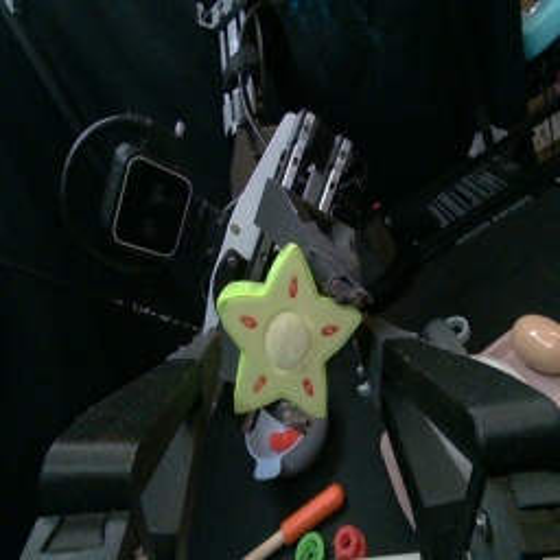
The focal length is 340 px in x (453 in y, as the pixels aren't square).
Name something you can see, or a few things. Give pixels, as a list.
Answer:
- starfruit (285, 329)

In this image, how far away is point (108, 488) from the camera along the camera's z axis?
0.07 metres

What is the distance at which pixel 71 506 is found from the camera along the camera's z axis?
0.224 ft

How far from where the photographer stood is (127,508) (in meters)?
0.07
